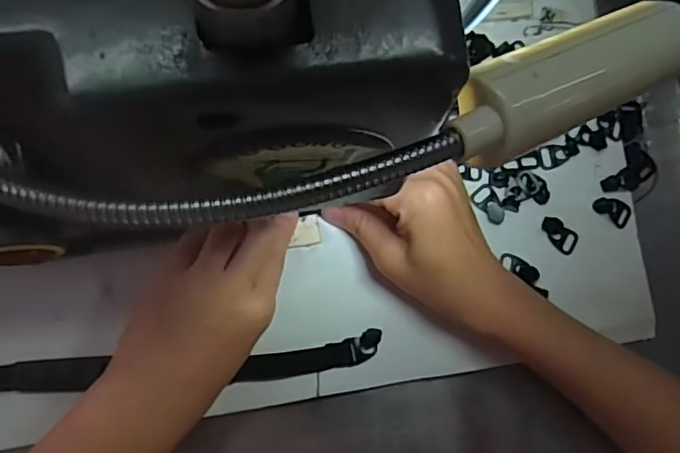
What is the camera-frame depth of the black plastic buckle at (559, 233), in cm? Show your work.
Edges: (542, 221), (574, 248)
Actual size across the view: about 2.7 cm
Apparent size = sqrt((574 - 542)^2 + (248 - 221)^2) = 42 px
Focal length: about 560 px
Distance = focal length * actual size / apparent size = 560 * 2.7 / 42 = 36.0 cm
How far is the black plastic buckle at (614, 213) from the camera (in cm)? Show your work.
Edges: (596, 199), (628, 222)
Actual size across the view: about 2.6 cm
Apparent size = sqrt((628 - 596)^2 + (222 - 199)^2) = 39 px
Distance = focal length * actual size / apparent size = 560 * 2.6 / 39 = 37.3 cm
